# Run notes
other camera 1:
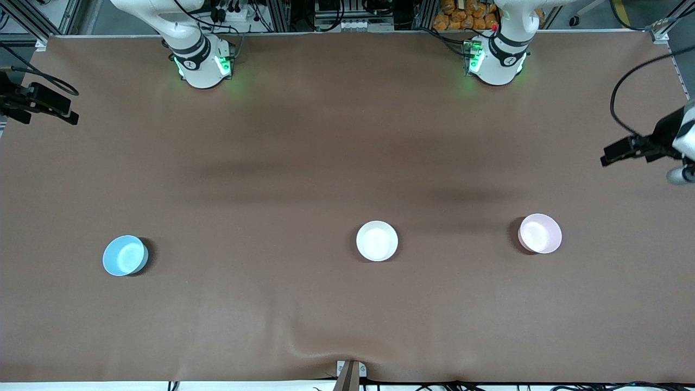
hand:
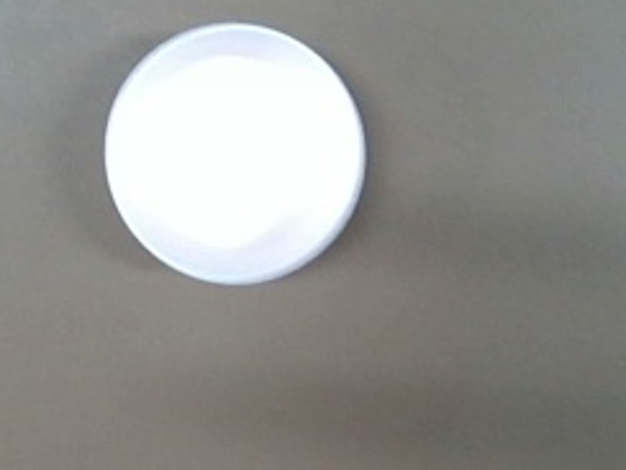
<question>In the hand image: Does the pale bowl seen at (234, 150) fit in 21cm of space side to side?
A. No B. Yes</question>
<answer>B. Yes</answer>
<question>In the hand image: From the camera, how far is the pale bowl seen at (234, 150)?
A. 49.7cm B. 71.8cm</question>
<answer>A. 49.7cm</answer>
